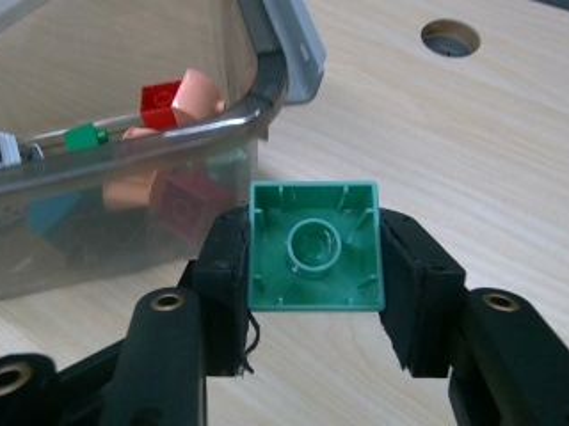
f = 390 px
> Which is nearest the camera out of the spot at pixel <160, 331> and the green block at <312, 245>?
The spot at pixel <160, 331>.
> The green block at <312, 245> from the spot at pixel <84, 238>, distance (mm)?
Approximately 127 mm.
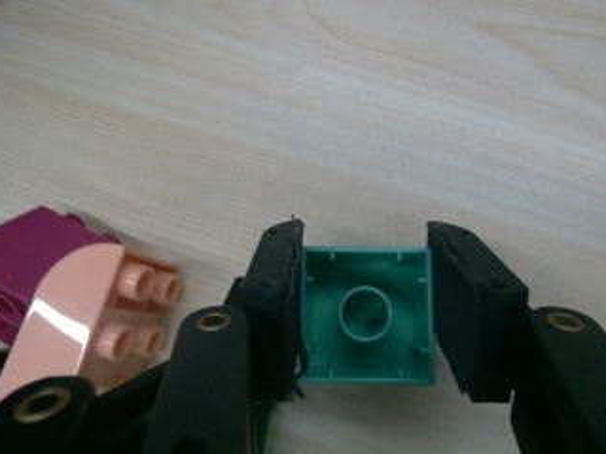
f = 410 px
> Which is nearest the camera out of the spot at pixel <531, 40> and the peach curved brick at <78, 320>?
The peach curved brick at <78, 320>.
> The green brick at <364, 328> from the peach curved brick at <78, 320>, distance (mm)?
Approximately 71 mm.
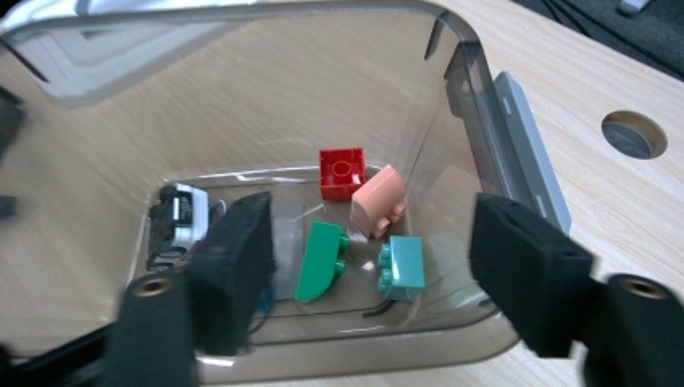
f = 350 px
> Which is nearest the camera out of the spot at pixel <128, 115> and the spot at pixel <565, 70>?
The spot at pixel <128, 115>.
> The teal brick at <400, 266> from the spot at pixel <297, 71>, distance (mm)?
Approximately 131 mm.
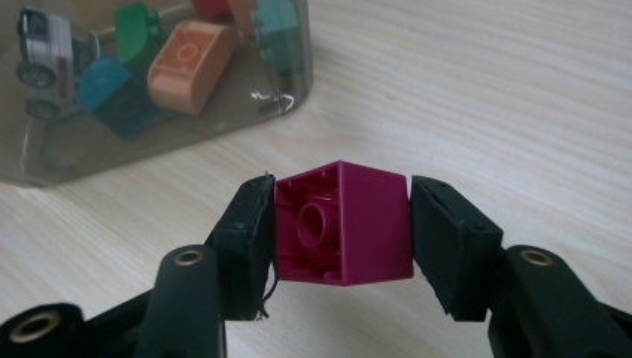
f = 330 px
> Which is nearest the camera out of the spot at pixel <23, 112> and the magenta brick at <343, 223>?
The magenta brick at <343, 223>.
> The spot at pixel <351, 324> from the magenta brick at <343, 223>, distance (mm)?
Approximately 90 mm.
